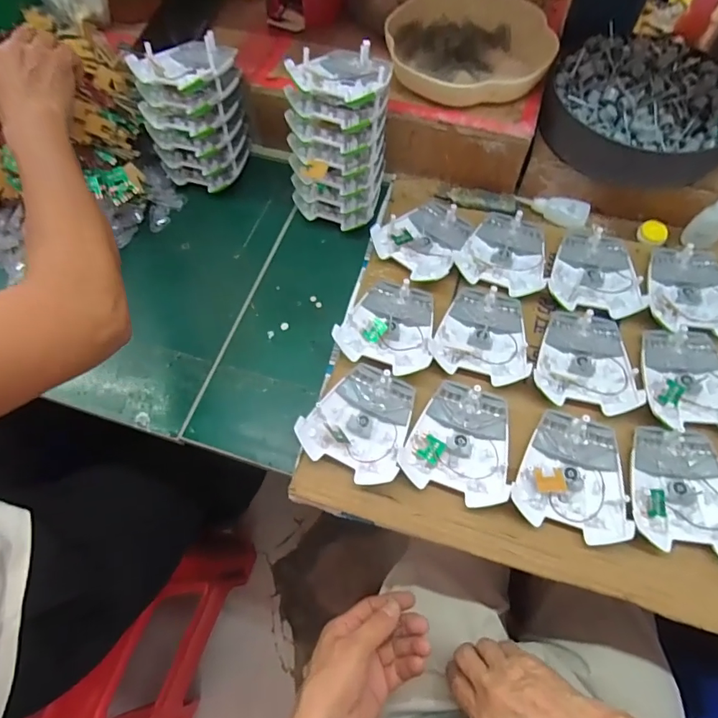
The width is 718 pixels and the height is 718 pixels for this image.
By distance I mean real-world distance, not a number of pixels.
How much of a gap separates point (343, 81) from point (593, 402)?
41.3cm

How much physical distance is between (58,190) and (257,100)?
304 millimetres

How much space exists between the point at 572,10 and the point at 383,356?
545 mm

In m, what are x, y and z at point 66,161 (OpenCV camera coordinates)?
(-0.259, -0.175, 0.412)

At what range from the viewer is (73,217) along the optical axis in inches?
14.88

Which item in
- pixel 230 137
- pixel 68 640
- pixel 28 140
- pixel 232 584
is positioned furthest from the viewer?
pixel 232 584

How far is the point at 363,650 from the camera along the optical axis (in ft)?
1.290

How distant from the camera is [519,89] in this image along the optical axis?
1.721ft

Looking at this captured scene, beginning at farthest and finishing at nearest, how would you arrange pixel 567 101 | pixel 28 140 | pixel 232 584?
pixel 232 584
pixel 567 101
pixel 28 140

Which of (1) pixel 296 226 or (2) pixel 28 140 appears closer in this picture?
(2) pixel 28 140

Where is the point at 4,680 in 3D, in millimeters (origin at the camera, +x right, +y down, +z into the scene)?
(-333, 302, 436)

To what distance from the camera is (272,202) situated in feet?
1.976

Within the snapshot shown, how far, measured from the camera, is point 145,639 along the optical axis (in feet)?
3.317

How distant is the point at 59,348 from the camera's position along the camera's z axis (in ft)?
1.081

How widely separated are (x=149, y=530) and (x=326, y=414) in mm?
278

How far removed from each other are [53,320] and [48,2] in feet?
1.795

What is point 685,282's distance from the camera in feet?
1.672

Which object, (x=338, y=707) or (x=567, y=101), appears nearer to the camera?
(x=338, y=707)

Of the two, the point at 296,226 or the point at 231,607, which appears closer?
the point at 296,226

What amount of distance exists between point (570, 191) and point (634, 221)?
87 millimetres

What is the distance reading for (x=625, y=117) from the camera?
507 millimetres

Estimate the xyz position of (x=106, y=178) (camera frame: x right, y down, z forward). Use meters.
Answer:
(-0.295, -0.210, 0.543)

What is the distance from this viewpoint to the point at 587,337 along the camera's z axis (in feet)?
1.605
